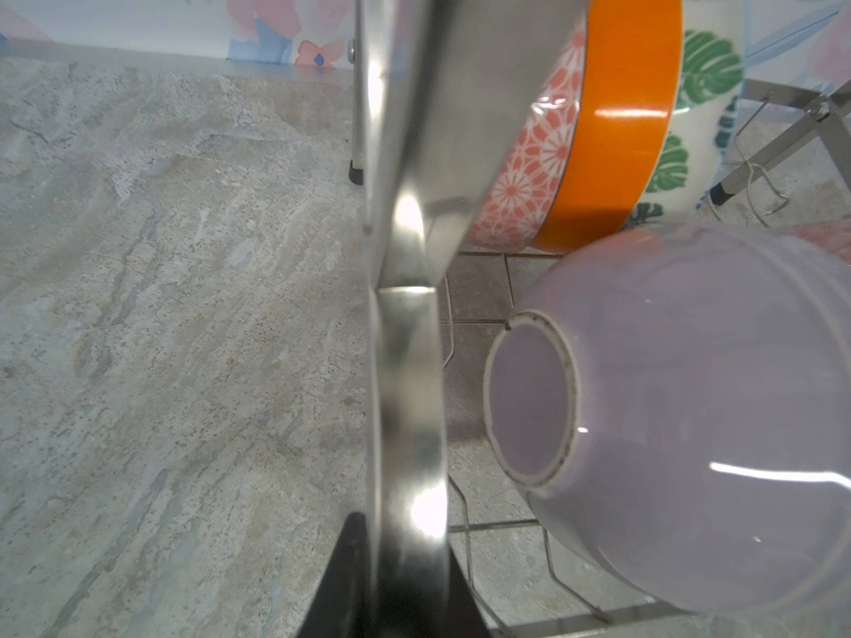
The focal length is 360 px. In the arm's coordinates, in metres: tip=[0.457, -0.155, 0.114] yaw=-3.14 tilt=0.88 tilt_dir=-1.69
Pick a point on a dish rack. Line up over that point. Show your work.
Dish rack: at (823, 109)
Where the gripper would land: (395, 534)
Error right in the picture: about 0.286 m
Error up in the picture: about 0.224 m
Picture right, in the arm's axes = (cos(yaw), sin(yaw)) = (cos(-3.14), sin(-3.14)) = (-1.000, -0.002)
Picture up, in the arm's axes = (-sin(yaw), cos(yaw)) = (0.002, -1.000)
Move = error right * picture right + error up * picture up = 0.286 * (-1.000, -0.002) + 0.224 * (0.002, -1.000) = (-0.286, -0.225) m
New position = tip + move = (0.457, -0.155) + (-0.286, -0.225) = (0.171, -0.380) m
Distance to move = sqrt((-0.286)^2 + (-0.225)^2) = 0.364 m
Lined up already (within 0.02 m)? 0.364 >= 0.02, so no
